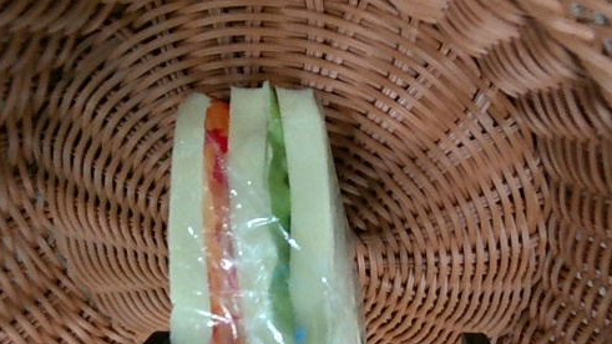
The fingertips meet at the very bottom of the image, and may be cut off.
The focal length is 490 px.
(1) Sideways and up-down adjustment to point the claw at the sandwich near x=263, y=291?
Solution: left 1.6 cm, then up 2.6 cm
